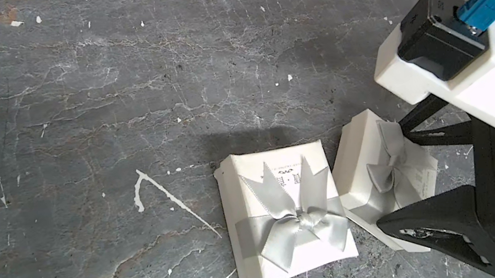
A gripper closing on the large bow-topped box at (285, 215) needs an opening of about 7.6 centimeters.
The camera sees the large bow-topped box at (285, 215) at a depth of 21.3 centimeters.
